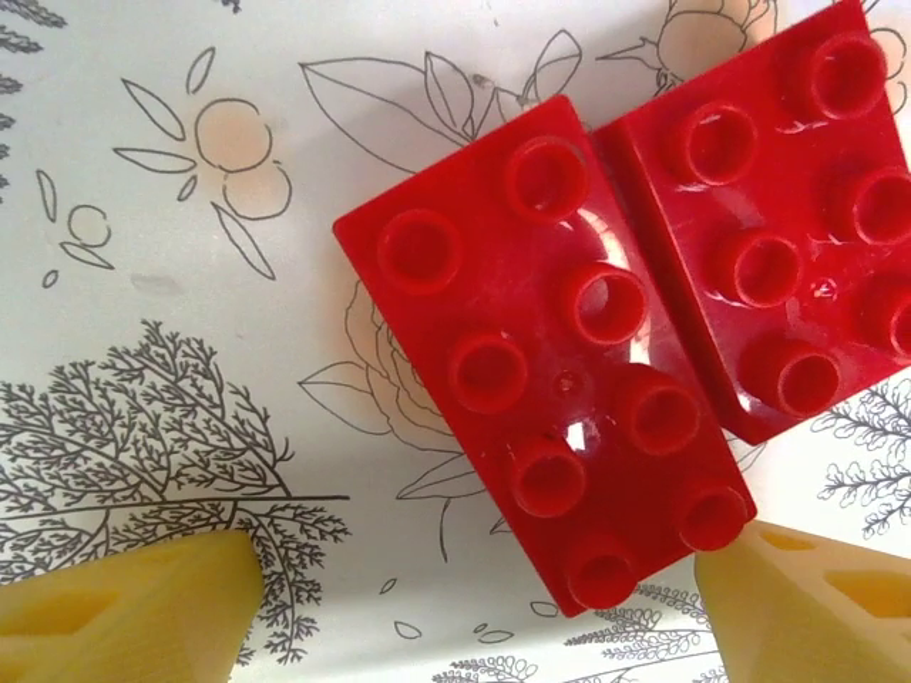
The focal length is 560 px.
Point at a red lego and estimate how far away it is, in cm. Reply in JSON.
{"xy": [760, 178], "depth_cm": 6.7}
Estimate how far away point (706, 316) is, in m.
0.070
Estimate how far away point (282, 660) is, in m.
0.097
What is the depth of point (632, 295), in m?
0.066
